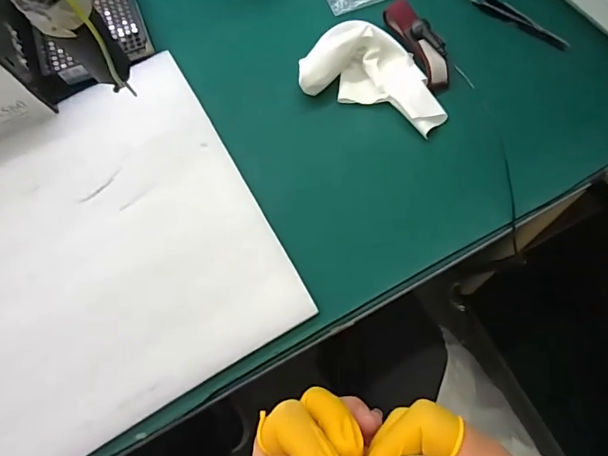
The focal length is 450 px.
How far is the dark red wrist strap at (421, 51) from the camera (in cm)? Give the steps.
Edges: (390, 3), (448, 87)
Actual size ≈ 8.8 cm
Size in the image = √((448 − 390)² + (87 − 3)²) = 102 px
Depth = focal length × actual size ÷ size in the image = 450 × 8.8 ÷ 102 = 38.8 cm
